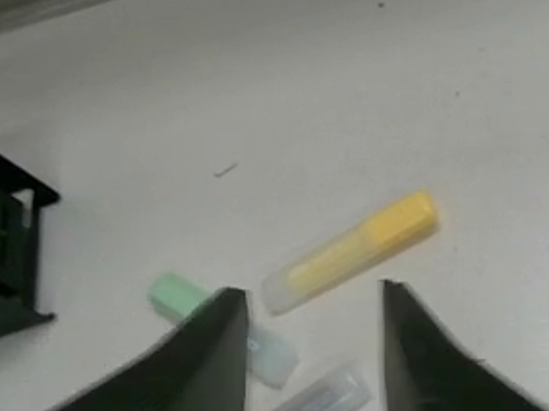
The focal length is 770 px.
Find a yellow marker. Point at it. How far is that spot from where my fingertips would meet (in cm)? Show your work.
Where the fingertips would meet: pixel (315, 301), depth: about 14.9 cm
Yellow marker: pixel (401, 224), depth: about 45.0 cm
Ahead = object depth - fingertip depth = 45.0 - 14.9 = 30.1 cm
Right of the fingertips: about 4.0 cm
Down from the fingertips: about -0.6 cm
Total distance = sqrt(ahead^2 + right^2 + down^2) = sqrt(30.1^2 + 4.0^2 + (-0.6)^2) = 30.4 cm
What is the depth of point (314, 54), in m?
0.557
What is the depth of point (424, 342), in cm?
10.9
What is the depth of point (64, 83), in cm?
65.0
